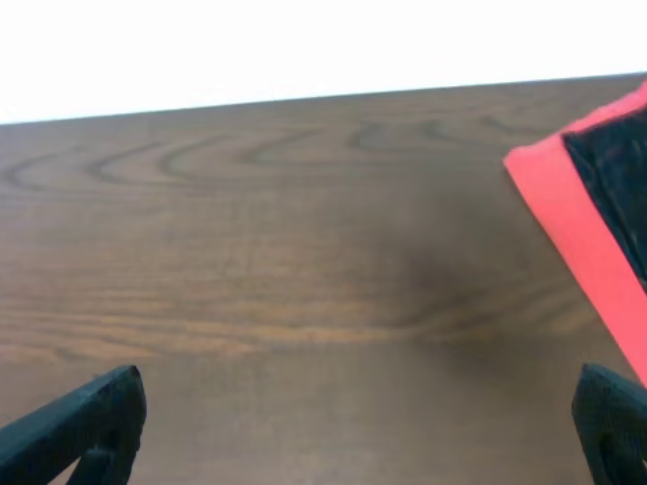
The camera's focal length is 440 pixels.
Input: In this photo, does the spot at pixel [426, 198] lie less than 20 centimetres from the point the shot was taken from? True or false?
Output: False.
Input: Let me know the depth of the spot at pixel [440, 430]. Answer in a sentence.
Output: It's roughly 34.9 centimetres from the lens.
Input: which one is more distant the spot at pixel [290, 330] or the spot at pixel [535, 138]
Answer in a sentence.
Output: The spot at pixel [535, 138] sits farther back.
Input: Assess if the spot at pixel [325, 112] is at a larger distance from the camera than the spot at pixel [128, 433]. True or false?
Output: True.
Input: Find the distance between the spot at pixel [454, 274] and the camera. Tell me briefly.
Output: Depth: 42.2 centimetres.
